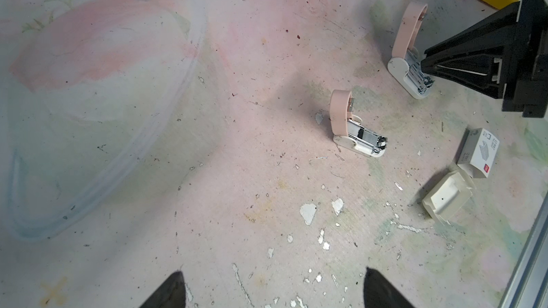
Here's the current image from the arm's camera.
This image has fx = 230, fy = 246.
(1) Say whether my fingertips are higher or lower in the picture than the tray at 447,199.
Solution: lower
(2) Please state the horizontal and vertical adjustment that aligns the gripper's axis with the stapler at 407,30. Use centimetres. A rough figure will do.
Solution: 15 to the right; 8 up
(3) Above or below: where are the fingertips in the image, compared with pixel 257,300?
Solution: above
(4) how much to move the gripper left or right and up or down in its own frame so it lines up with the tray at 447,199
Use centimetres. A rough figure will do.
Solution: 21 to the right; 9 down
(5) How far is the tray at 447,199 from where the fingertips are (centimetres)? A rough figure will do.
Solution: 28
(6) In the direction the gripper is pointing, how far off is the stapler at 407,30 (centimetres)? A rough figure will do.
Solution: 21
